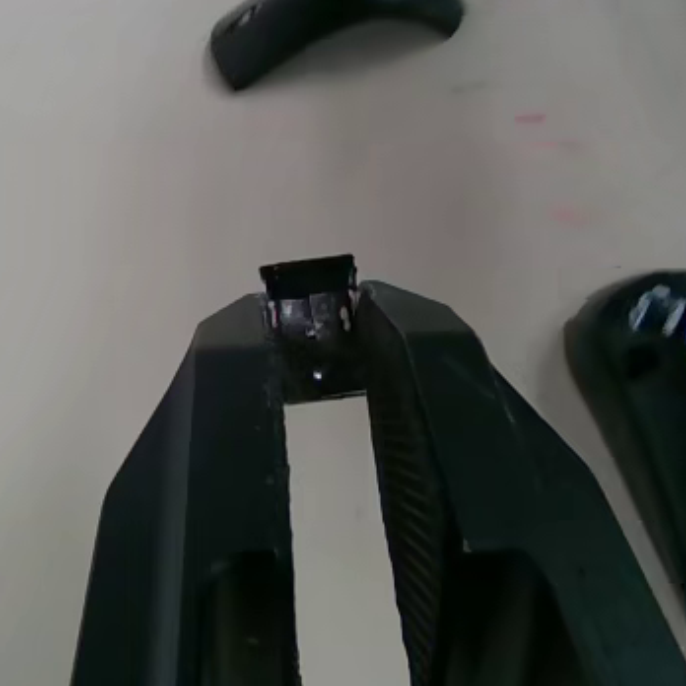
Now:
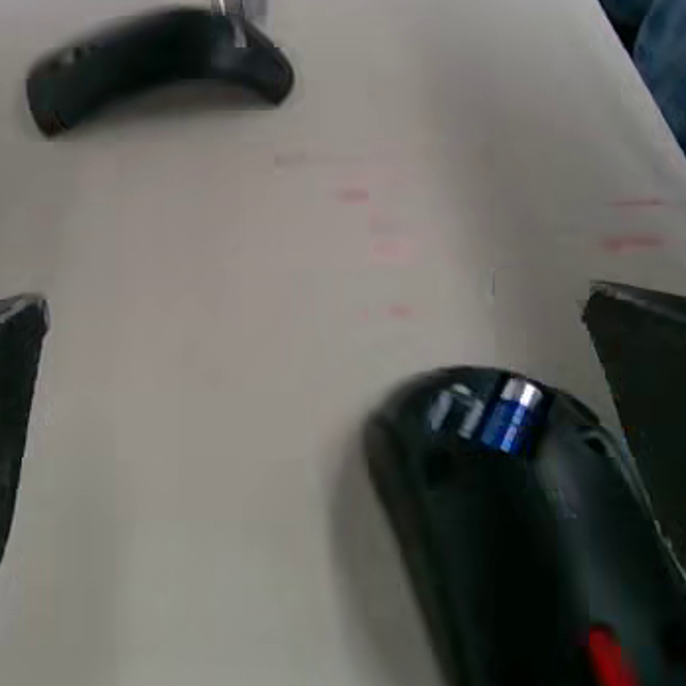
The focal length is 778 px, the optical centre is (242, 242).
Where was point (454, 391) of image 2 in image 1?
[653, 294]
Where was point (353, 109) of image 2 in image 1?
[527, 30]
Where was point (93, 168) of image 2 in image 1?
[279, 118]
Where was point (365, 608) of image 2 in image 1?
hidden
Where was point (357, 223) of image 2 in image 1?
[541, 143]
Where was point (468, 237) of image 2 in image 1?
[658, 145]
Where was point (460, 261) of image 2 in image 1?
[651, 169]
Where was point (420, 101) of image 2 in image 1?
[597, 13]
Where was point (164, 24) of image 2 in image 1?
out of view
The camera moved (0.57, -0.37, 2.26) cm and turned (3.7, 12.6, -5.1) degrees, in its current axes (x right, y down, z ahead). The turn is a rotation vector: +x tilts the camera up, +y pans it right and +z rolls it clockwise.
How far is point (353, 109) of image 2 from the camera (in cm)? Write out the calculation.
Match in image 1: (527, 30)
Lens distortion: small
With the camera's turn undone = (527, 30) rotated by (-3.7, -12.6, 5.1) degrees = (356, 110)
Disparity in x = 356 − 353 = 3 px, too small to triangulate
Depth by eye ≈ 32.7 cm
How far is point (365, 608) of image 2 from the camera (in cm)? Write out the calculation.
Match in image 1: hidden, so can't triangulate
Depth by eye ≈ 19.0 cm
